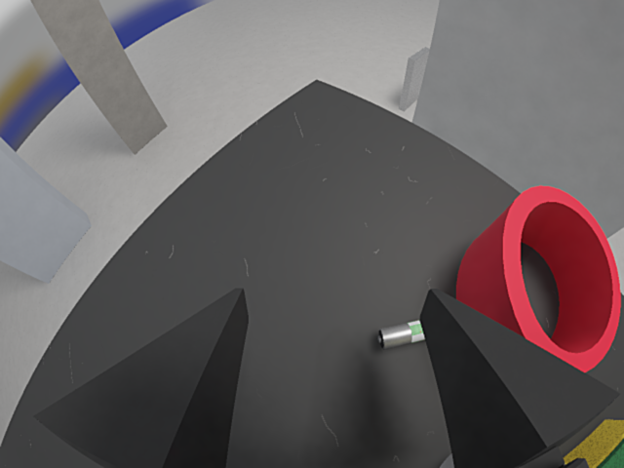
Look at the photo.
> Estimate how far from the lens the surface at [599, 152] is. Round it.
26 centimeters
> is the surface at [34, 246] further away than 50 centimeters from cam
Yes
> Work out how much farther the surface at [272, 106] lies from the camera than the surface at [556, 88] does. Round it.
109 centimeters
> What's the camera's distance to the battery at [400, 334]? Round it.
11 centimeters
